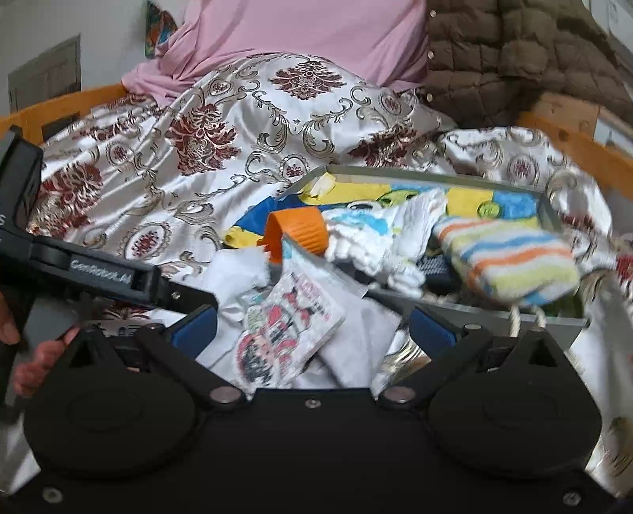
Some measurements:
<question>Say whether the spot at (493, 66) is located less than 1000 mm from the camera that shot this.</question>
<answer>yes</answer>
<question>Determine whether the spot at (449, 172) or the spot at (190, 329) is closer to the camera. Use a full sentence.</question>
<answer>Of the spot at (449, 172) and the spot at (190, 329), nearest the camera position is the spot at (190, 329).</answer>
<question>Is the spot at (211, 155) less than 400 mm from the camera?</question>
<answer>no</answer>
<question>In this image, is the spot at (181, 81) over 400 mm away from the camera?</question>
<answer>yes</answer>
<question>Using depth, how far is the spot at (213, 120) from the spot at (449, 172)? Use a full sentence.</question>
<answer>From the spot at (213, 120) to the spot at (449, 172) it is 463 mm.</answer>
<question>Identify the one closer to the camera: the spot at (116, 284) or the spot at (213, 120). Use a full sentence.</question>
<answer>Of the two, the spot at (116, 284) and the spot at (213, 120), the one nearest the camera is the spot at (116, 284).</answer>
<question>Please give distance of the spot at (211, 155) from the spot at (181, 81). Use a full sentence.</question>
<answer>The distance from the spot at (211, 155) to the spot at (181, 81) is 442 mm.</answer>
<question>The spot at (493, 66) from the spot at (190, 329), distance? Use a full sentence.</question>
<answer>Measured point to point, the spot at (493, 66) and the spot at (190, 329) are 809 mm apart.</answer>
